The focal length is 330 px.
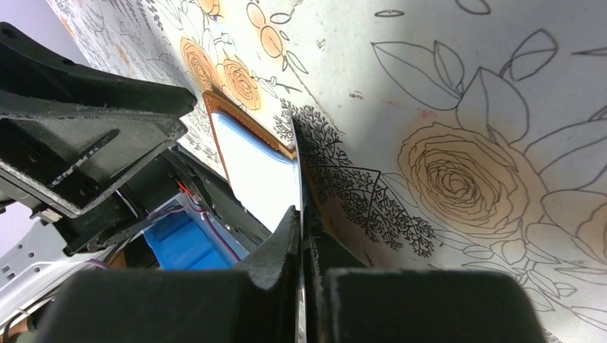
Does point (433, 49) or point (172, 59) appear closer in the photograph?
point (433, 49)

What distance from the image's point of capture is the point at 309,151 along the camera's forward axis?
0.468ft

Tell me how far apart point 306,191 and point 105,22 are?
25.2 centimetres

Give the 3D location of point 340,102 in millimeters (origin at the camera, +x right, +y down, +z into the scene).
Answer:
(12, -23, 107)

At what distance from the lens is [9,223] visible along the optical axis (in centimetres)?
60.8

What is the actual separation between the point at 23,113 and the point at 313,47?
0.503ft

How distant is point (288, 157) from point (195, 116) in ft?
0.389

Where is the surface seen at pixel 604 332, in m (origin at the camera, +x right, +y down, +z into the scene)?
(0.077, 0.041, 0.082)

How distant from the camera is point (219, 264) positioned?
0.776m

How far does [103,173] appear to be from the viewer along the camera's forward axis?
19.5 cm

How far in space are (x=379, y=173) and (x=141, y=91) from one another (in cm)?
16.7

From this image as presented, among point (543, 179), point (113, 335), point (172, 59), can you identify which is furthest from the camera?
point (172, 59)

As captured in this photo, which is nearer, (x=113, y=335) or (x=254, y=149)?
(x=113, y=335)

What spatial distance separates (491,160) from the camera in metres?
0.077

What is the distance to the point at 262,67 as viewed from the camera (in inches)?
5.12

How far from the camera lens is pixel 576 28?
0.168 ft

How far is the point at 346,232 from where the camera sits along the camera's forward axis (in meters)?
0.164

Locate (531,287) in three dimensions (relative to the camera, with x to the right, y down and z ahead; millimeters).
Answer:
(65, 33, 92)

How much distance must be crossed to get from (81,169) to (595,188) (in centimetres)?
22.7

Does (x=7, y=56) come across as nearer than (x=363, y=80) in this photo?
No

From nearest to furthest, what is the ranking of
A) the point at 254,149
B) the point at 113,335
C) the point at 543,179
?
1. the point at 113,335
2. the point at 543,179
3. the point at 254,149

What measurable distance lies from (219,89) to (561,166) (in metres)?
0.155

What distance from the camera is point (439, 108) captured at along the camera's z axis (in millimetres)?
79
